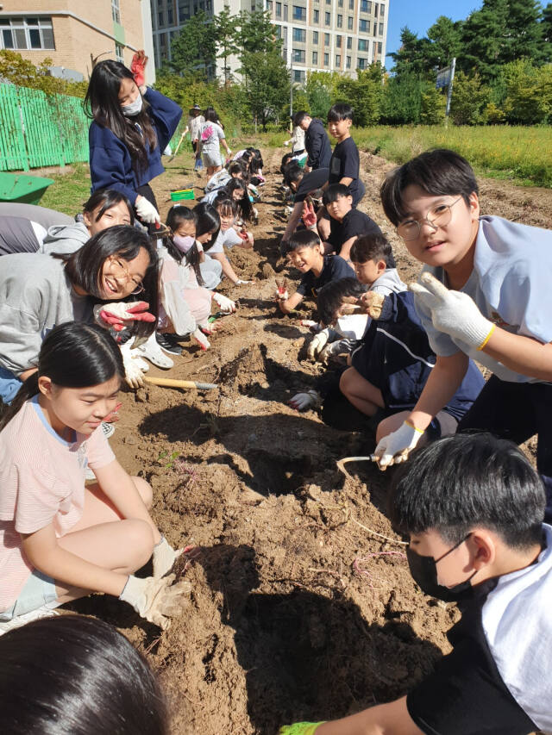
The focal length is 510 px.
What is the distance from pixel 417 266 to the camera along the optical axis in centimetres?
668

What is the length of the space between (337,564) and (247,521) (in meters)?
0.48

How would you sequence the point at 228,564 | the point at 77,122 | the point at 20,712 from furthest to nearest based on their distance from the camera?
1. the point at 77,122
2. the point at 228,564
3. the point at 20,712

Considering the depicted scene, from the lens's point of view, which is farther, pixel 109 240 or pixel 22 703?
pixel 109 240

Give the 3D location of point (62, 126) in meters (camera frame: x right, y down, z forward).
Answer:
(-5.72, -6.47, 13.61)

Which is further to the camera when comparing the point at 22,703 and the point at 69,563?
the point at 69,563

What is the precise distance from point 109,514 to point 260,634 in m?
0.80

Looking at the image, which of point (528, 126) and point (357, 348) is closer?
point (357, 348)

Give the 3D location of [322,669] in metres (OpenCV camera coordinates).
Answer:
(0.17, 1.12, 1.88)

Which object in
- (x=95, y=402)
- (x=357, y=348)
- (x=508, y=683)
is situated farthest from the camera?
(x=357, y=348)

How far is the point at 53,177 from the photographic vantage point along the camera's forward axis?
39.7ft

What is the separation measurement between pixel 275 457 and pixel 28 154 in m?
12.7

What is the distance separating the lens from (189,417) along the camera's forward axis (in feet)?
11.9

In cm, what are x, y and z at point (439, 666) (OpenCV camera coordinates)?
(34, 62, 105)

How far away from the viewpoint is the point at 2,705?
701mm

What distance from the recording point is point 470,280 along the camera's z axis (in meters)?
1.75

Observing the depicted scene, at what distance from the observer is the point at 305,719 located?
170 centimetres

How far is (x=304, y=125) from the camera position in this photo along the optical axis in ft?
26.9

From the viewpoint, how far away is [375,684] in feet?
5.63

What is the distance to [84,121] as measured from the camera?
50.0ft

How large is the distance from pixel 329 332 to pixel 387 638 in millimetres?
2390

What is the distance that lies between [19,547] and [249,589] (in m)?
0.89

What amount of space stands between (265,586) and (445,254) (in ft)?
4.80
